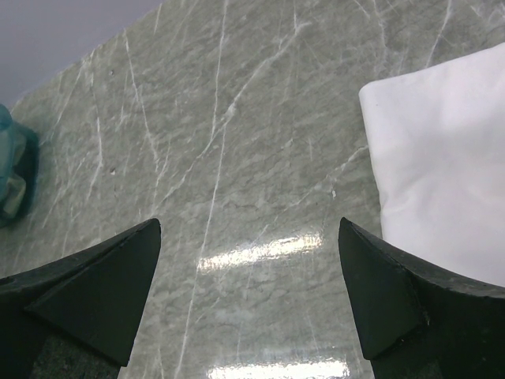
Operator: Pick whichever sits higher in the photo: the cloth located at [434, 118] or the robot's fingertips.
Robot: the cloth located at [434, 118]
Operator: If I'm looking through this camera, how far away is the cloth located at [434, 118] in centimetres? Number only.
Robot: 27
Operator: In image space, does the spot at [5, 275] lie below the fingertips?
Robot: yes
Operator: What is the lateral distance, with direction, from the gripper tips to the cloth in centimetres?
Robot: right by 16
